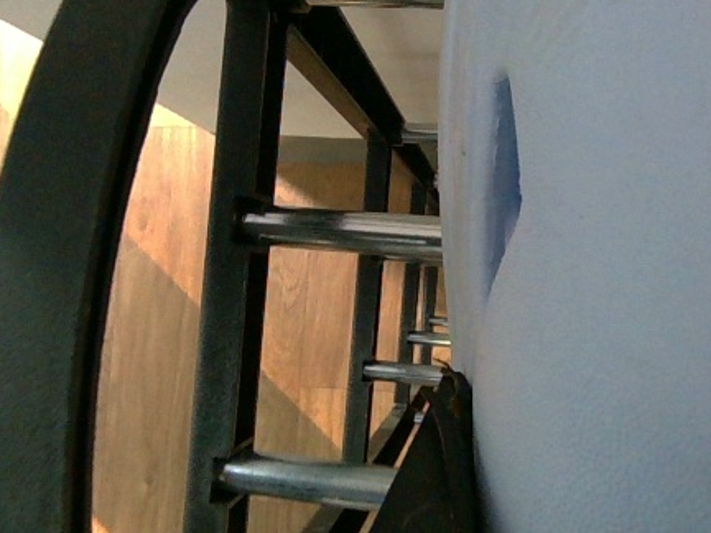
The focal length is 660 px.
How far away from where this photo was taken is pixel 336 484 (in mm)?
151

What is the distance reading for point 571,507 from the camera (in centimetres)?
6.2

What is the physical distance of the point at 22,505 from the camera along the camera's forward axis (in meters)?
0.080

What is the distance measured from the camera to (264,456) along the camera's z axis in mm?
157

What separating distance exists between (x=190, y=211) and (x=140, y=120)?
0.636m

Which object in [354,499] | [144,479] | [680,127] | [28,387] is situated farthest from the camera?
[144,479]

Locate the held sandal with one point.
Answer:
(683, 262)

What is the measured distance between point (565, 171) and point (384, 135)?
211 mm

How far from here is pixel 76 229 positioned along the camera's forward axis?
0.269 ft

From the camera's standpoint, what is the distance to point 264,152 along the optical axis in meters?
0.152

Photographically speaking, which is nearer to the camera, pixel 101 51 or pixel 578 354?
pixel 578 354

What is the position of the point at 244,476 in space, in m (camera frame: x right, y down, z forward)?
(-0.025, 0.047, 0.152)

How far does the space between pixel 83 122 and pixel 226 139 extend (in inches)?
2.59

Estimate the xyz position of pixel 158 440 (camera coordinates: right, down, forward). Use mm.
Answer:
(-202, 180, 703)

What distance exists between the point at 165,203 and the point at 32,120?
0.644 metres

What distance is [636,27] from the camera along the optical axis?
0.061 m

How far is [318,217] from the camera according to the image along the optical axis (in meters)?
0.153

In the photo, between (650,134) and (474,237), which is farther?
(474,237)
